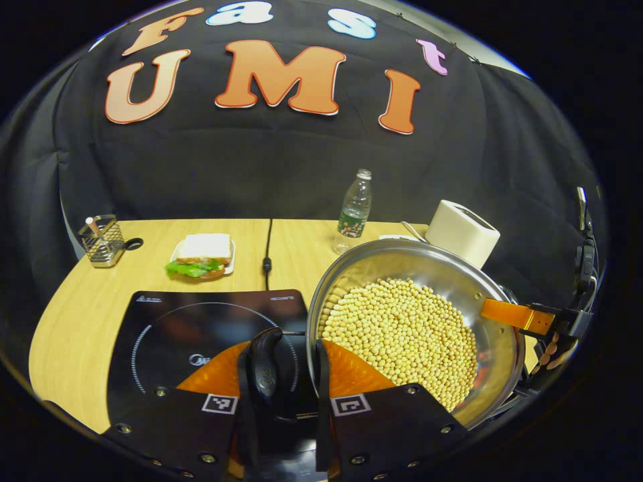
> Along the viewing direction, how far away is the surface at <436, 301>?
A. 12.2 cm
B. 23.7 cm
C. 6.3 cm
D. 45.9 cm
B
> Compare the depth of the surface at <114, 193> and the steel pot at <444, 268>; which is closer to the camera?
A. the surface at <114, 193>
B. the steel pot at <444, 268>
B
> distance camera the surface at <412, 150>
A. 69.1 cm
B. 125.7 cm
A
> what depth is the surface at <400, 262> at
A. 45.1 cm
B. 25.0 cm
B
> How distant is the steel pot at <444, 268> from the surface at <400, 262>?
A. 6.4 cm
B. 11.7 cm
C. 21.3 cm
A
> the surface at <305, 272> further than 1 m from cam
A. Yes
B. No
B
